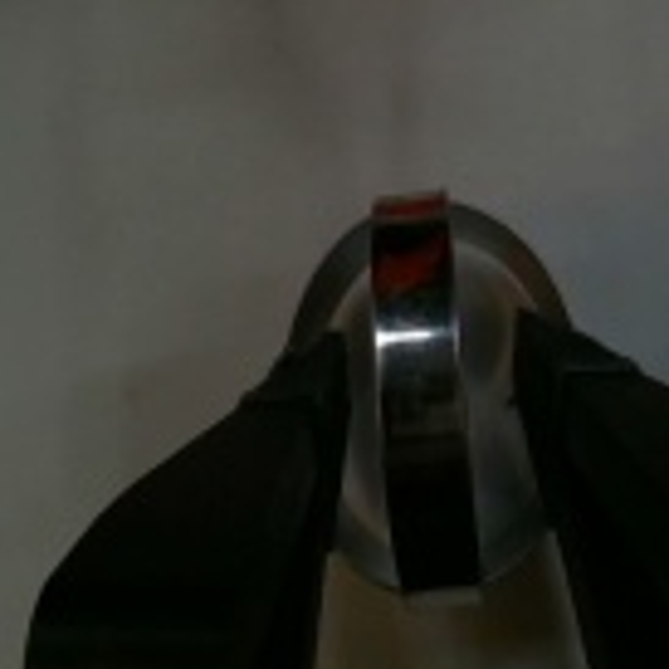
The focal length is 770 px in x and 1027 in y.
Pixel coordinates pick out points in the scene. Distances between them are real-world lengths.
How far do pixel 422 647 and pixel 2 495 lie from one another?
10.1 centimetres

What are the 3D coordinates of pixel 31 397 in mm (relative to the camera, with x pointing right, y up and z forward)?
(-71, -11, 185)

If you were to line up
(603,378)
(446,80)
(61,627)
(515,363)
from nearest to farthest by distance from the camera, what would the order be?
1. (61,627)
2. (603,378)
3. (515,363)
4. (446,80)

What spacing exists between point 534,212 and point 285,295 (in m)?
0.057

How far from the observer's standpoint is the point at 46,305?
0.186 m

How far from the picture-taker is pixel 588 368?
4.55 inches

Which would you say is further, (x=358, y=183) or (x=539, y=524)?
(x=358, y=183)

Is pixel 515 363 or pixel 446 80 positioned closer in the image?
pixel 515 363

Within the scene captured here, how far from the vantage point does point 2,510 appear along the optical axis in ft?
0.606

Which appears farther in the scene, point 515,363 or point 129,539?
point 515,363

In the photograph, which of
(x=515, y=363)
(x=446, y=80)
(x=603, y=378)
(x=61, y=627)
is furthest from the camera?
(x=446, y=80)

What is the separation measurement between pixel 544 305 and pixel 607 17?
59 millimetres

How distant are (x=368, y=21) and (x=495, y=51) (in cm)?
3.0

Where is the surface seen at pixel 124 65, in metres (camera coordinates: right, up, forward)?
(-0.050, 0.049, 0.186)

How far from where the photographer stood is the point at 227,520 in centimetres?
8.6

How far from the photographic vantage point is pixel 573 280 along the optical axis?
160 mm

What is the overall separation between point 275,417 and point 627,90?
0.328 ft

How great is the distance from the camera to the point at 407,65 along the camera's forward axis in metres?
0.170

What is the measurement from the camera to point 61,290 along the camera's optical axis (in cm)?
18.5

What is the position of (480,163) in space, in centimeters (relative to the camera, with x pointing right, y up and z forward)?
(3.2, 2.8, 16.6)

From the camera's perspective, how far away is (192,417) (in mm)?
176

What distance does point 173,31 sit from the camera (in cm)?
18.3

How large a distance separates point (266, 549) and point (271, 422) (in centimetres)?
2.5
